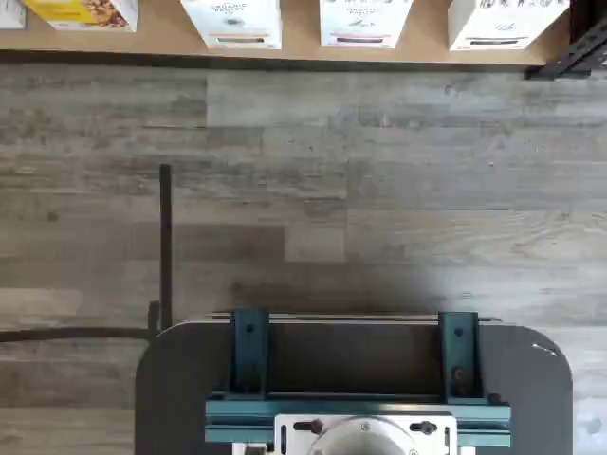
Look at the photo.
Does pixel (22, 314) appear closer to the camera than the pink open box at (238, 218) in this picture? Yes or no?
not in this picture

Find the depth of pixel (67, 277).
around 1005 millimetres

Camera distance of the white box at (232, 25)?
around 829 millimetres

